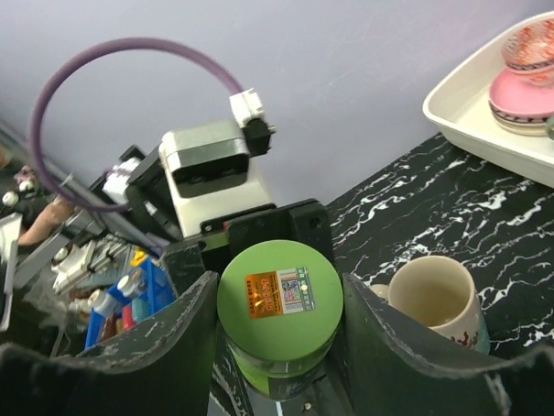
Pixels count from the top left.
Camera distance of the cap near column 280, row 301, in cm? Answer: 13.6
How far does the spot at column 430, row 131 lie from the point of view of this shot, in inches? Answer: 30.2
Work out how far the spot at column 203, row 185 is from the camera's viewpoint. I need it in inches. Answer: 8.1
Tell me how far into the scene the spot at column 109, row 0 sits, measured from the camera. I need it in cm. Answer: 56.9
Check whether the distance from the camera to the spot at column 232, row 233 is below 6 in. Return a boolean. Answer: false
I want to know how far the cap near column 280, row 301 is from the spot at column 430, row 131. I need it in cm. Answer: 74.0
